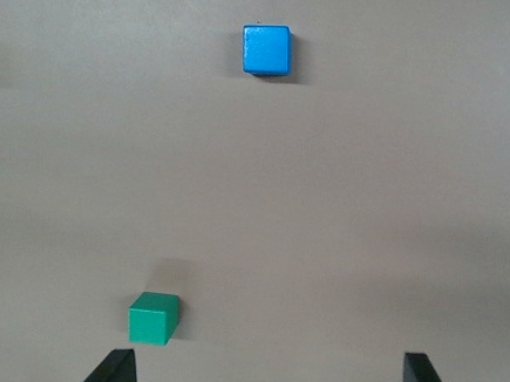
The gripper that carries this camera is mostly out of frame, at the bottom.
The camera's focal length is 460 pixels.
1. In this image, how far are the gripper's fingertips from the blue block at 266,41, in inches? Digits only.
15.9
